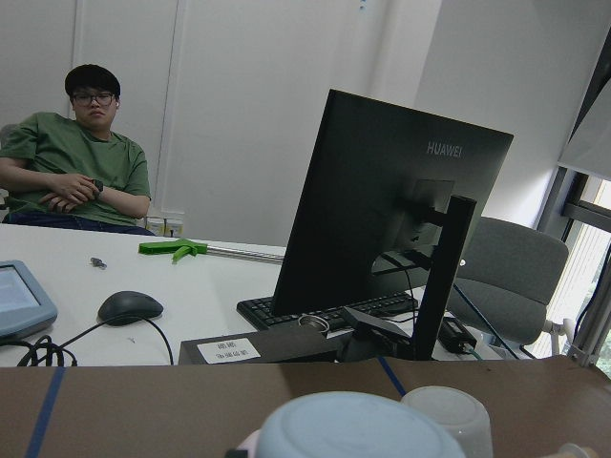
Pixel (17, 175) or pixel (302, 32): which one is farther away from the camera? Reply in plain English.

Seen from the camera, of pixel (17, 175) and pixel (302, 32) the further one is pixel (302, 32).

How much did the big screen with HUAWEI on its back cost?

Can't tell from the photo

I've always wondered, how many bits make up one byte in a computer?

Eight bits

From the camera's point of view, is the monitor at pixel (382, 219) more than 1 m away?

No.

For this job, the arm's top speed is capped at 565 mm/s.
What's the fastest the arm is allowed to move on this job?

565 mm/s

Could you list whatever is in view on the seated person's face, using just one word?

Glasses

For this image, determine the depth of the seated person at pixel (75, 162). In metres, please. Reply in plain English.

The estimated depth of the seated person at pixel (75, 162) from the camera is 1.63 m.

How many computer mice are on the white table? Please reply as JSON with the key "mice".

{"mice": 1}

